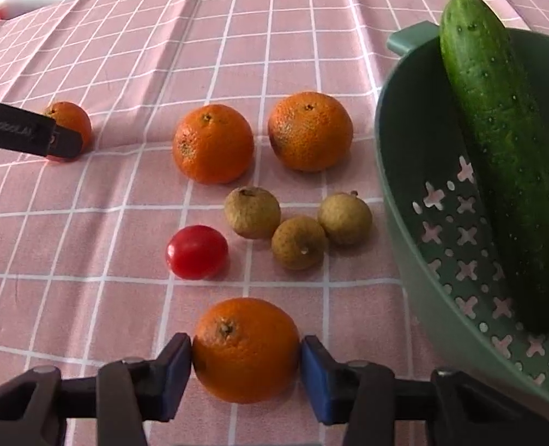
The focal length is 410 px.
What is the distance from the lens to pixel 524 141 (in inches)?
5.41

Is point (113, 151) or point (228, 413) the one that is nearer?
point (228, 413)

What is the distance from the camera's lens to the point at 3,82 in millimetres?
355

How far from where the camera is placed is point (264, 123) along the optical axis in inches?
9.98

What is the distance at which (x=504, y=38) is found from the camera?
0.136 meters

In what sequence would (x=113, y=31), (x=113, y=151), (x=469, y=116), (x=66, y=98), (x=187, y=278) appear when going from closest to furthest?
(x=469, y=116), (x=187, y=278), (x=113, y=151), (x=66, y=98), (x=113, y=31)

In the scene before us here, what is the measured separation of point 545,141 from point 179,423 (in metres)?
0.197

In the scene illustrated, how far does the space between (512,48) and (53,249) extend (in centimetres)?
26.0

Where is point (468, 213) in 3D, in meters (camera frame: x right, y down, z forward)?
(0.104, -0.006, 0.203)

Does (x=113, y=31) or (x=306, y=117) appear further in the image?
(x=113, y=31)

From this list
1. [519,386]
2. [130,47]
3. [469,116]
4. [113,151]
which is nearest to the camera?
[519,386]

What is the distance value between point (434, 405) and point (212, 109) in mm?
181

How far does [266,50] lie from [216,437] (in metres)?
0.275

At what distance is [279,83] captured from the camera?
27.9cm

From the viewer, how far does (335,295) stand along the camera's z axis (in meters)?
0.186

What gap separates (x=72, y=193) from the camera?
0.240 metres

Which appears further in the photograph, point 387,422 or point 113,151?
point 113,151

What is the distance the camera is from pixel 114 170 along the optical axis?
0.812ft

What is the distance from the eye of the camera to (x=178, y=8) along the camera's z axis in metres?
0.369

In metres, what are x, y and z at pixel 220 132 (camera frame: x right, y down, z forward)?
(-0.027, -0.047, 0.207)

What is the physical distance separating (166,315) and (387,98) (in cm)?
13.8

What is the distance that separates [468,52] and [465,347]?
0.115 metres

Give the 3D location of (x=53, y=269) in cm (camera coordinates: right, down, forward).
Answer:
(-12.7, 2.6, 21.0)
